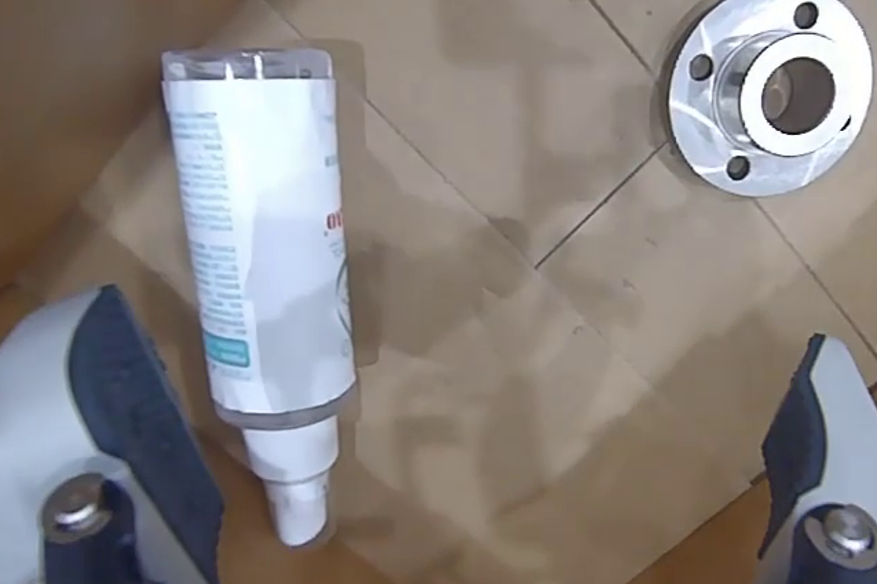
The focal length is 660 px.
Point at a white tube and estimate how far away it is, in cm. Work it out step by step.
Pixel: (262, 241)
Endpoints: (197, 302), (348, 292)
Apparent size = √((348 − 197)² + (302 − 292)²) = 151 px
Real size ≈ 3.8 cm
Distance = focal length × real size ÷ apparent size = 660 × 3.8 ÷ 151 = 16.6 cm
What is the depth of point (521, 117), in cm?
18.7
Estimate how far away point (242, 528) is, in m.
0.20
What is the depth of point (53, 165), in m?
0.16
